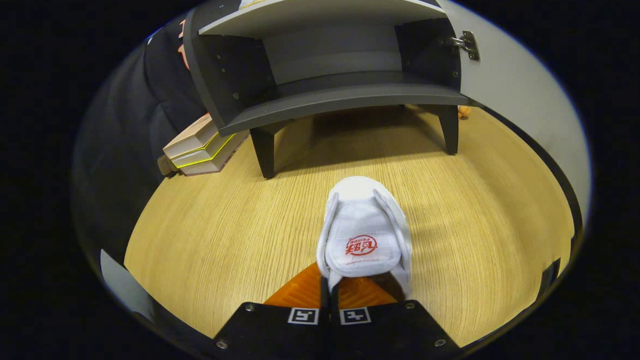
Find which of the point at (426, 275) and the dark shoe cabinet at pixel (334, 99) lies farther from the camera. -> Seen from the camera, of the point at (426, 275) and the dark shoe cabinet at pixel (334, 99) the further one is the dark shoe cabinet at pixel (334, 99).
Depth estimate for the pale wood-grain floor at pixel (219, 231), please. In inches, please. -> The estimated depth of the pale wood-grain floor at pixel (219, 231) from the camera is 8.9 inches.
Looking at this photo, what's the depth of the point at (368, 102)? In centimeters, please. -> Looking through the camera, the point at (368, 102) is about 17.9 centimeters away.
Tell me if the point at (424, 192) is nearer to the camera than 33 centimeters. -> yes
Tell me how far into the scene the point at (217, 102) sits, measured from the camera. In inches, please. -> Along the camera's viewing axis, the point at (217, 102) is 7.2 inches out.
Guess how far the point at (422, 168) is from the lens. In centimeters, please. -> Measured from the camera, the point at (422, 168) is 22.9 centimeters away.
